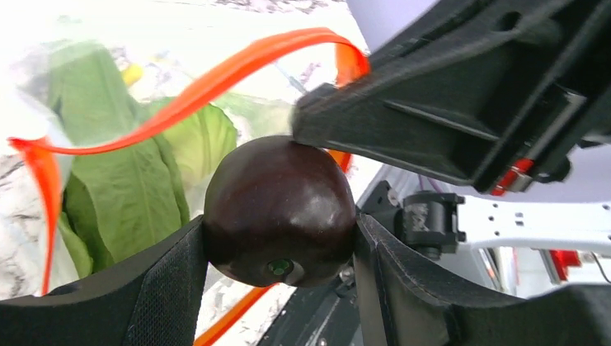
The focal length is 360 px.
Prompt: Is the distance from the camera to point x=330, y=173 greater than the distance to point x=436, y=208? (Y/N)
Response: N

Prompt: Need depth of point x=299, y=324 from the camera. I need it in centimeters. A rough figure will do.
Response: 43 centimeters

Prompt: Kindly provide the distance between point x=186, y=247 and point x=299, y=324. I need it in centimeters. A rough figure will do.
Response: 36 centimeters

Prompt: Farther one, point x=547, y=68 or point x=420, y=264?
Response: point x=547, y=68

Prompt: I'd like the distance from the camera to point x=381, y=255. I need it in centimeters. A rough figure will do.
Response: 10 centimeters

